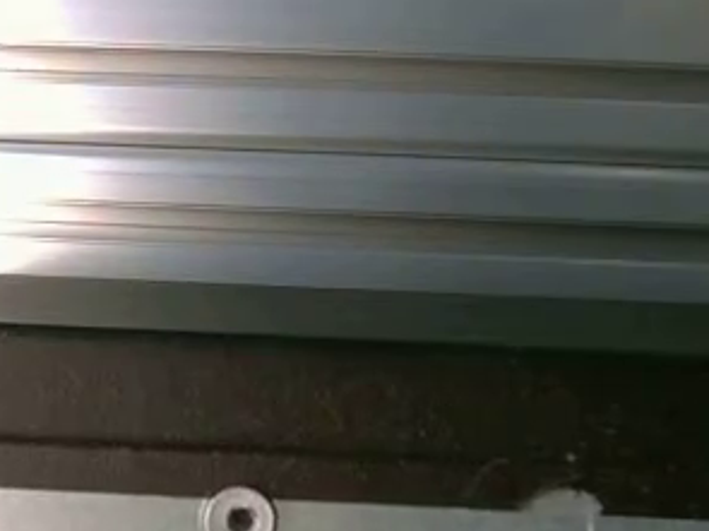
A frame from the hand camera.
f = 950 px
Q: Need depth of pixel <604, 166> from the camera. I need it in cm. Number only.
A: 24.3
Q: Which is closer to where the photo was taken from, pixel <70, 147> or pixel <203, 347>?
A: pixel <203, 347>
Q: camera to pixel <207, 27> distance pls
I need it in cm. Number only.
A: 24.2
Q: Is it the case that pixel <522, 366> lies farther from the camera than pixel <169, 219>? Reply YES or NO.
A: NO
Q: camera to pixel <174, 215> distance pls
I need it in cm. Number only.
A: 25.0
